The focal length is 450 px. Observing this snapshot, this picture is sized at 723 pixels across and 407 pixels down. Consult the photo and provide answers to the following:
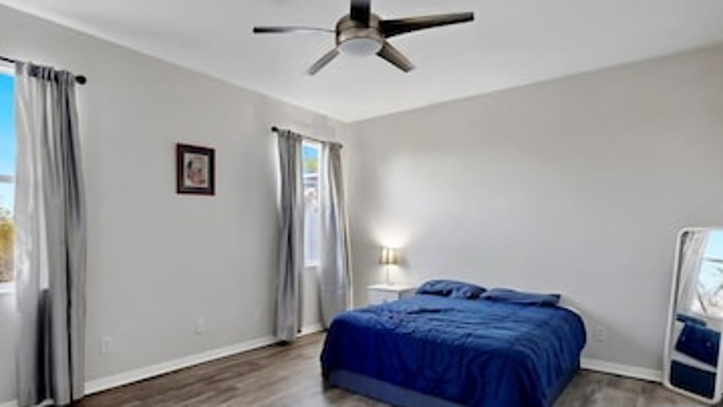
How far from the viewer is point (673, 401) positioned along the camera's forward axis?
347cm

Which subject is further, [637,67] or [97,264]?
[637,67]

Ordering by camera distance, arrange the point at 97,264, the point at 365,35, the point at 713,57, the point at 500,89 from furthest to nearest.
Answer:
the point at 500,89 > the point at 713,57 > the point at 97,264 > the point at 365,35

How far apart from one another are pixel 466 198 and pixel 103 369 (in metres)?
3.81

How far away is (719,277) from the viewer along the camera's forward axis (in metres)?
3.59

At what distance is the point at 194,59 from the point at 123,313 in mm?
2176

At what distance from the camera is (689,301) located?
3.78 m

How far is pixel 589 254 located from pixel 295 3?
3.33 meters

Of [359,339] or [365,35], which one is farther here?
[359,339]

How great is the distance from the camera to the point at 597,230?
4.33m

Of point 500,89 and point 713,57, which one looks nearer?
point 713,57

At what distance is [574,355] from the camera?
383cm

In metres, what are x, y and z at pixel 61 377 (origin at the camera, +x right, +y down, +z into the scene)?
(-2.02, 1.17, 2.66)

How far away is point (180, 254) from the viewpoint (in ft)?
12.3

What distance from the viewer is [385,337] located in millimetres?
3166

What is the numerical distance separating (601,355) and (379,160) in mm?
3008

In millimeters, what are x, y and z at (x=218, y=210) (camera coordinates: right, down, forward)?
(-1402, 76, 4118)

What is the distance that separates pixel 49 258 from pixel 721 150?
5.01 meters

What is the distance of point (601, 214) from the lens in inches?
170

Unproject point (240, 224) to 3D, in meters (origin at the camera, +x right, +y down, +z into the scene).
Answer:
(-1.25, 0.22, 4.35)

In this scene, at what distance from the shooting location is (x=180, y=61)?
3.72 m

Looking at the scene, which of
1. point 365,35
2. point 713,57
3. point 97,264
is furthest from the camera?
point 713,57

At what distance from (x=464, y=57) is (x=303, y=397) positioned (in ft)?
9.75
